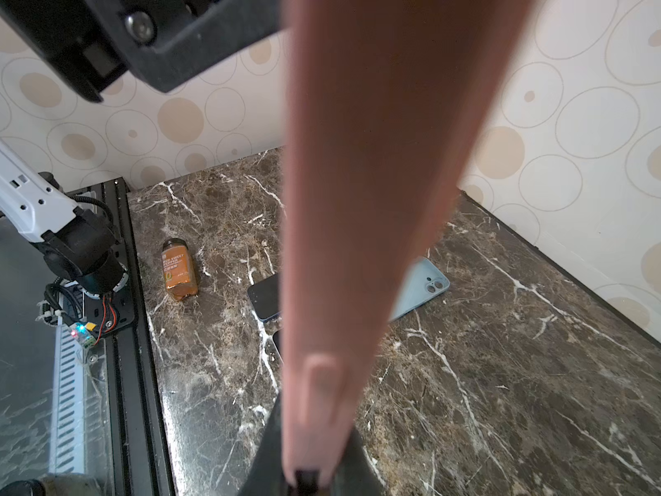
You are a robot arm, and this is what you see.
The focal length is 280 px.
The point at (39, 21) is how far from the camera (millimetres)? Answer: 74 mm from the camera.
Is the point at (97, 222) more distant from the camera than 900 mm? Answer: nope
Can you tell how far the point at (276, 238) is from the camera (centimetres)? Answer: Maybe 56.5 cm.
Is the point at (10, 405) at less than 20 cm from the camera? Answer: nope
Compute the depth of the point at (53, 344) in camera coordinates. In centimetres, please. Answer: 40.0 cm, roughly.
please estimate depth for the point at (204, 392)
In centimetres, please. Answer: Around 38.2 cm.
